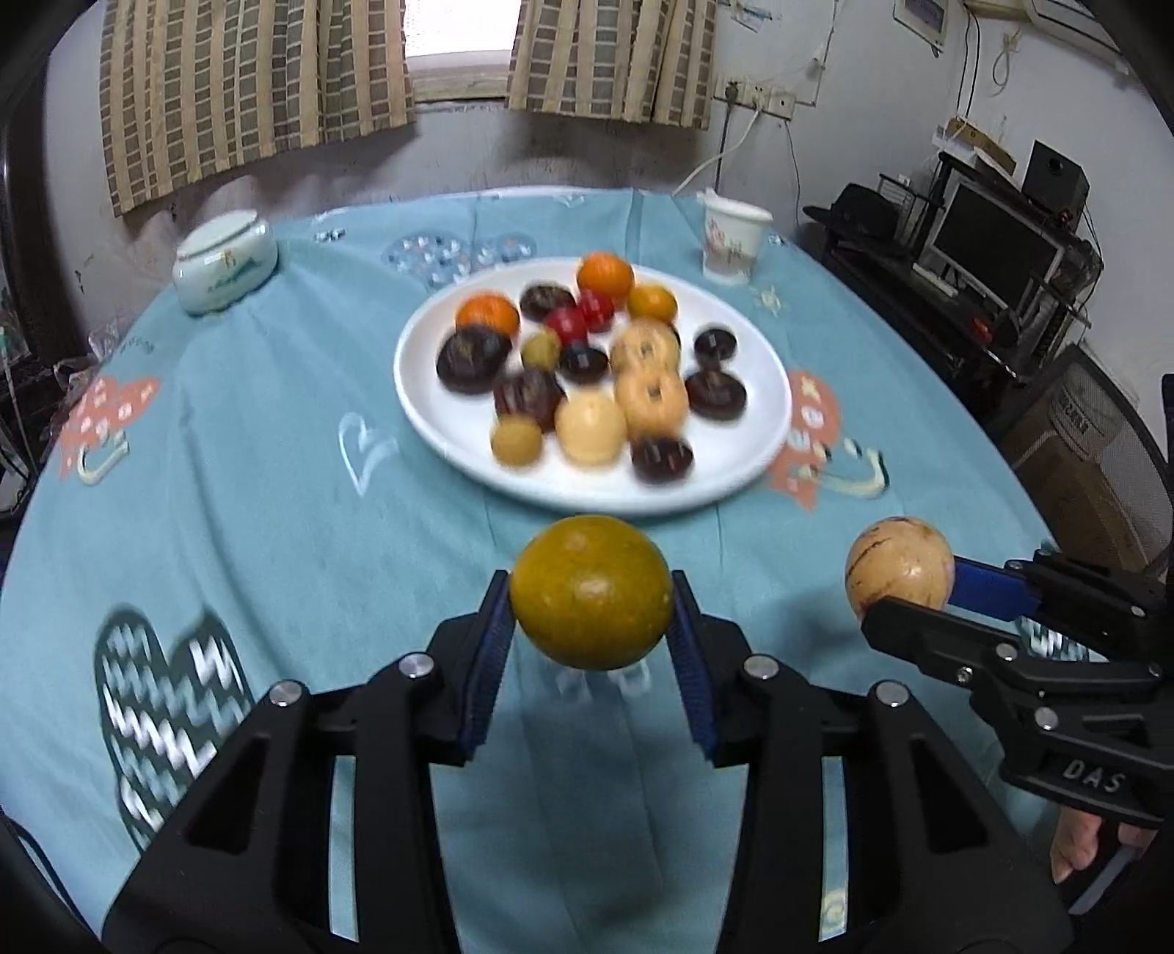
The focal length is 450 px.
Question: If the image were flipped top to bottom before planning, on which side, left or right, would the lidded ceramic bowl at x=227, y=258 appear?
Answer: Left

Question: Turning the photo upside down by flipping it top to bottom, on which side would the lidded ceramic bowl at x=227, y=258 appear, left or right?
Answer: Left

Question: Does the round yellow-green fruit at x=591, y=591 fail to be farther from the lens than the paper cup?
Answer: Yes

